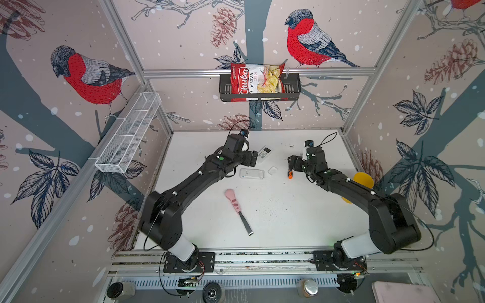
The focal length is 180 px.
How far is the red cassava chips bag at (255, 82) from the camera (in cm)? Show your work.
Opposite edges: (229, 82), (281, 82)
Physical span: about 25.0 cm
Span in the image = 281 - 229 = 52 px
Distance from the camera = focal length * physical span / span in the image = 180 * 25.0 / 52 = 86.5 cm
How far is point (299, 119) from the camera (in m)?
1.225
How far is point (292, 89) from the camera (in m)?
0.955
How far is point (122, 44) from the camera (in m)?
0.820
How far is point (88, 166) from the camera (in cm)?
62.1
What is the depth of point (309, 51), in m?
0.902
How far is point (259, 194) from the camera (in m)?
0.946
